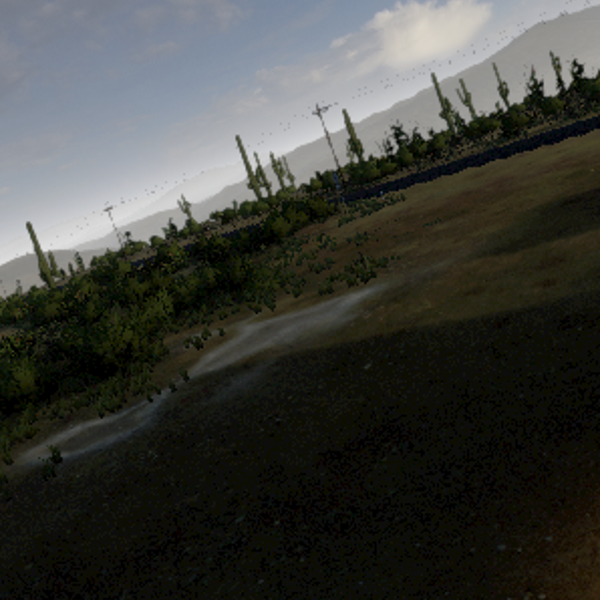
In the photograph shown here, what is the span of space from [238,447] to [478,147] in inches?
1670

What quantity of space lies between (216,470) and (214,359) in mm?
7966

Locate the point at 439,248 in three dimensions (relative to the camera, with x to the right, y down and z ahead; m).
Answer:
(4.51, -1.74, 20.50)

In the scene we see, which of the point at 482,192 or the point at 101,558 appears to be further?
the point at 482,192

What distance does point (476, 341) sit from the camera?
11.5 m

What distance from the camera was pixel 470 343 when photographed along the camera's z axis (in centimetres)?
1154

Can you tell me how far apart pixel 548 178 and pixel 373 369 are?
16349 mm

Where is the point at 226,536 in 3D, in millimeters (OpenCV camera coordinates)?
(-872, 2782, 8437)

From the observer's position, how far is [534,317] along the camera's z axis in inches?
451

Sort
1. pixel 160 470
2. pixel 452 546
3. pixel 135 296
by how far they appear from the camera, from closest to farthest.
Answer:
1. pixel 452 546
2. pixel 160 470
3. pixel 135 296

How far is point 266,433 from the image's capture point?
1123cm

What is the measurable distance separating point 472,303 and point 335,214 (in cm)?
2568

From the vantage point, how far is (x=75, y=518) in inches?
435

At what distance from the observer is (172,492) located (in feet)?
34.7

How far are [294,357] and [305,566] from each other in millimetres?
8238

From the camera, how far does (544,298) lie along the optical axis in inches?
480

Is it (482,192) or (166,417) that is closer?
(166,417)

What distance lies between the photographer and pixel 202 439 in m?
12.3

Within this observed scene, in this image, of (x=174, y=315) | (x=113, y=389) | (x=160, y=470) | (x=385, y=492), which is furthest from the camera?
(x=174, y=315)

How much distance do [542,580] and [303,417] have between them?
6109mm

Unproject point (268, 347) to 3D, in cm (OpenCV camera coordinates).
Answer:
(-78, 111, 1726)

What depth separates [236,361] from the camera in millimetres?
17216

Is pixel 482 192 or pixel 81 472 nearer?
pixel 81 472
